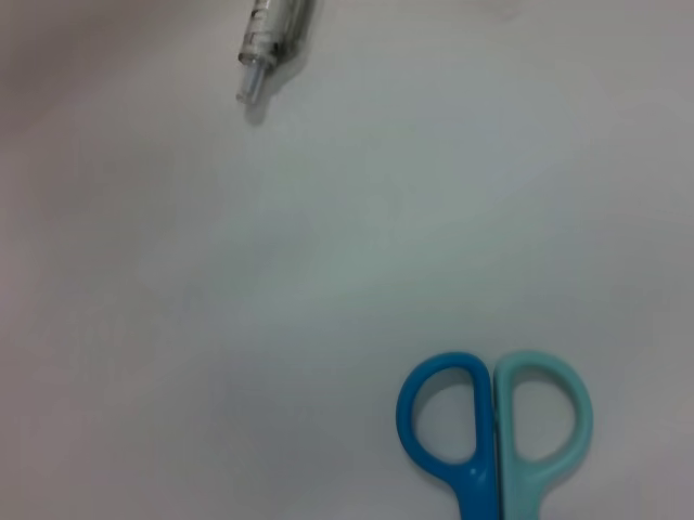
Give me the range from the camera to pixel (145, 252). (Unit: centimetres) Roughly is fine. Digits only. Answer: 20
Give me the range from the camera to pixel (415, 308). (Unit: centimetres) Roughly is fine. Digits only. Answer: 19
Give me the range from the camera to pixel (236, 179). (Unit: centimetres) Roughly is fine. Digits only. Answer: 20
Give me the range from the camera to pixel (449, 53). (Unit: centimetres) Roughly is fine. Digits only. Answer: 20
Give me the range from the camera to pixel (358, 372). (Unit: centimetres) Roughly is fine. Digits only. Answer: 19
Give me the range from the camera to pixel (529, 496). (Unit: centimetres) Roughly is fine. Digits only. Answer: 18
